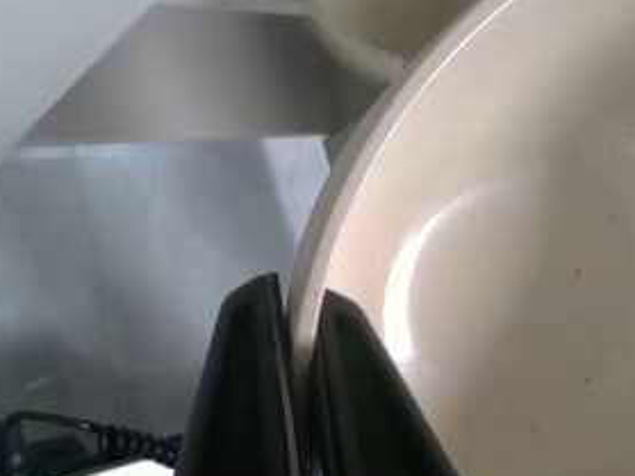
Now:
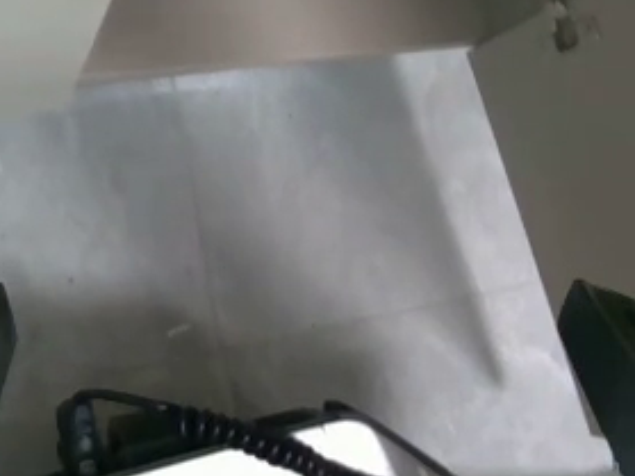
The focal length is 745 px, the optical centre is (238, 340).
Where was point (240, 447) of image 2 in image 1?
[152, 458]
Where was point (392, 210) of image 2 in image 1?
[258, 266]
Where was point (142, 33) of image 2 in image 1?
[61, 110]
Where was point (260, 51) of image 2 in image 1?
[158, 130]
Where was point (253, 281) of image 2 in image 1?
[141, 324]
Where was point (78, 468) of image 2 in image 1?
out of view
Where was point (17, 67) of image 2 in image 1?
out of view
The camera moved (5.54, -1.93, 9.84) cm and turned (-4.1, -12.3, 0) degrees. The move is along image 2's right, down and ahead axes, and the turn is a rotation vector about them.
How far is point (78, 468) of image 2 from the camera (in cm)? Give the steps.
In image 1: out of view, so can't triangulate
Depth by eye ≈ 47.4 cm
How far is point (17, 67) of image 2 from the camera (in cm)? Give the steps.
In image 1: out of view, so can't triangulate
Depth by eye ≈ 44.5 cm
